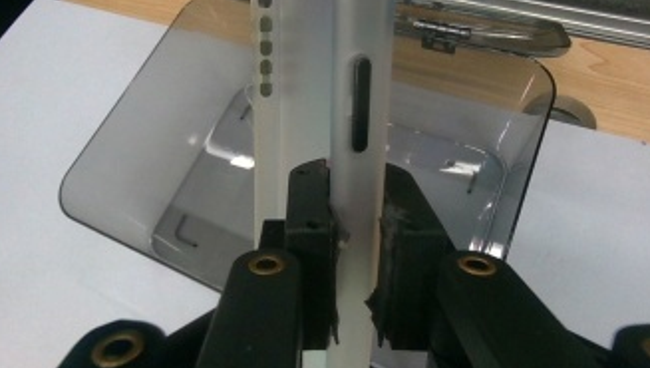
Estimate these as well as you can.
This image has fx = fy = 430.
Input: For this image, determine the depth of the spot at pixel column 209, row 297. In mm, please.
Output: 299 millimeters.
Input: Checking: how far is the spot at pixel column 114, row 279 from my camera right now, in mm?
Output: Approximately 315 millimeters.
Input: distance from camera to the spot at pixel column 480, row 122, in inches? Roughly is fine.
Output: That's 13 inches.
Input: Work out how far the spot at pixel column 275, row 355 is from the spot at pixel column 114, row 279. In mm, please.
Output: Straight line: 307 millimeters.
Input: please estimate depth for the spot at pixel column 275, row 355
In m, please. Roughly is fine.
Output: Approximately 0.05 meters.
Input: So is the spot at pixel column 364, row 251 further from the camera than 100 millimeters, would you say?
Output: No.
